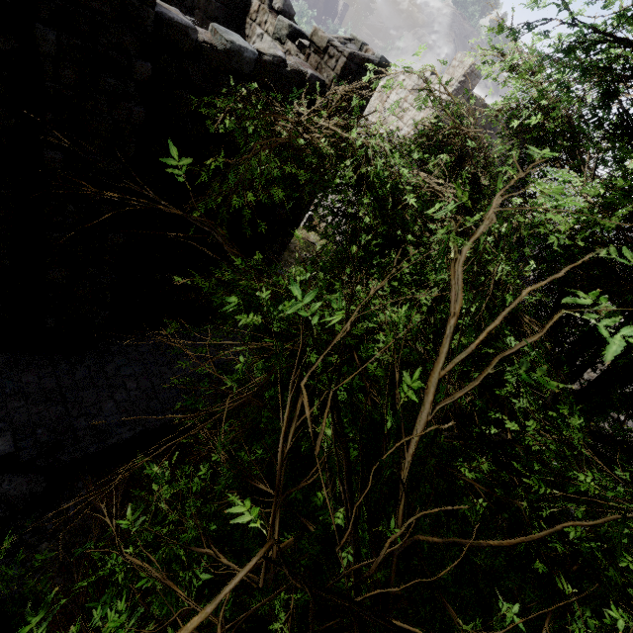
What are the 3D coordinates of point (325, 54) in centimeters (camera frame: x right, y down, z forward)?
(21, -575, 695)

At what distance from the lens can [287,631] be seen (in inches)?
38.7

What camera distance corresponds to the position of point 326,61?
6.96 m

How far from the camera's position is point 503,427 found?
3.45 m

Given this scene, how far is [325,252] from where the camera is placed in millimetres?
4113

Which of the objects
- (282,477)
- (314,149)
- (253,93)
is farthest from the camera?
(253,93)

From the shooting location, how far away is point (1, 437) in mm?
6840

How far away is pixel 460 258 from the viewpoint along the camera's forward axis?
104cm

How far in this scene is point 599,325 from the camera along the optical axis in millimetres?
884

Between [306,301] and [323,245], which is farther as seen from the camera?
[323,245]

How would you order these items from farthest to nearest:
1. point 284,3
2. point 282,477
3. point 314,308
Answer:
point 284,3 > point 282,477 > point 314,308

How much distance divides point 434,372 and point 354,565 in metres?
0.70

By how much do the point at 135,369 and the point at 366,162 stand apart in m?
8.70

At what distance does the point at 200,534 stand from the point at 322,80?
27.8 ft

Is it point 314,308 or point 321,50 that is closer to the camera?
point 314,308

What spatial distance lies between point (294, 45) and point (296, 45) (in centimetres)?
9

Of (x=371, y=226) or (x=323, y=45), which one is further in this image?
(x=323, y=45)

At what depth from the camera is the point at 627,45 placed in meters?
2.00

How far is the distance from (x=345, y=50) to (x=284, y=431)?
8.06m

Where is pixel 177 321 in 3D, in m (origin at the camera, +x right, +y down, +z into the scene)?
(-4.83, 0.19, 10.99)

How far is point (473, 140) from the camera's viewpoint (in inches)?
165

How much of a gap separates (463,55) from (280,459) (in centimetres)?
2202

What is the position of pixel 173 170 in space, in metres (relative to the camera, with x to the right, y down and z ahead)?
(-0.84, -0.86, 1.86)
